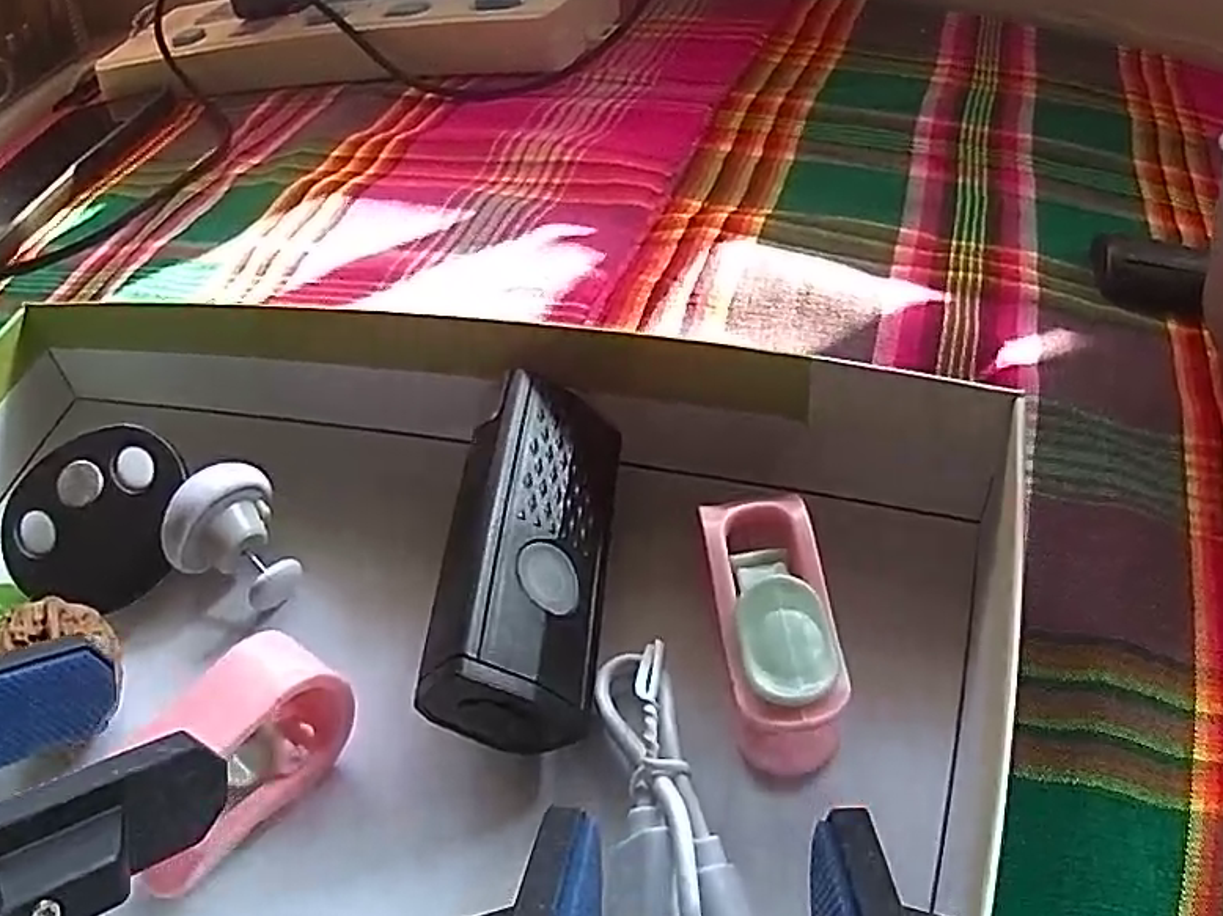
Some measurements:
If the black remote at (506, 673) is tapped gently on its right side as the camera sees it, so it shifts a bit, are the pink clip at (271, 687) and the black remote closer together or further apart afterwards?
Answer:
closer together
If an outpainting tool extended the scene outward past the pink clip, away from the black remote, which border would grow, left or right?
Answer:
left
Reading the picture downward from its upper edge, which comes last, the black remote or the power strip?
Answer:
the black remote
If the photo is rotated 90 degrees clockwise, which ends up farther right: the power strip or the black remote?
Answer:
the power strip
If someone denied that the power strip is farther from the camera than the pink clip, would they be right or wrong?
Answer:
wrong
